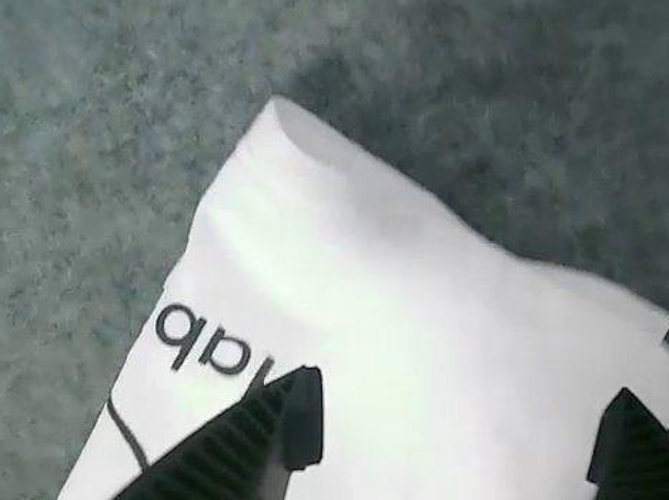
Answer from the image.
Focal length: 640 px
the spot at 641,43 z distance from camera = 18.0 cm.
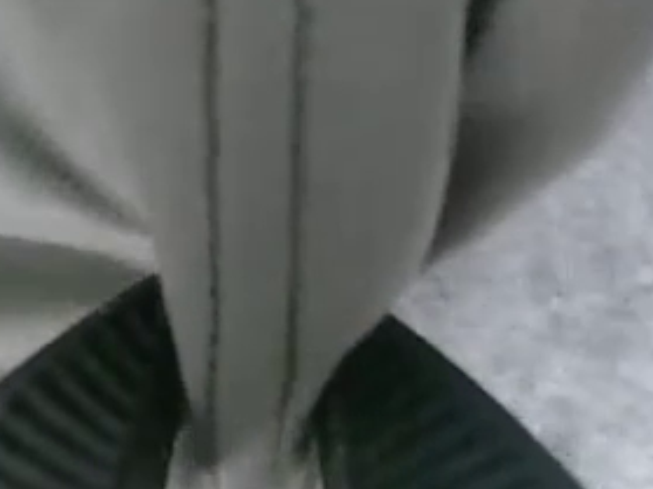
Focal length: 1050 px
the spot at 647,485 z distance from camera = 19.3 cm.
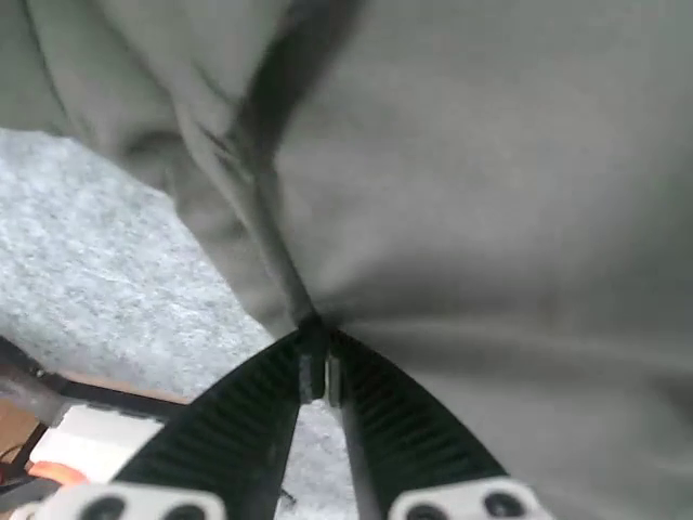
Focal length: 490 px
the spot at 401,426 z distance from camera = 9.6 cm.
